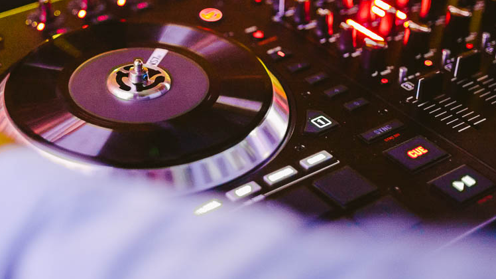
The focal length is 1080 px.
### Determine the length of the illuminated button near [462, 184].
A) 36.1 cm
B) 8.0 cm
C) 17.0 cm
D) 3.8 cm
D

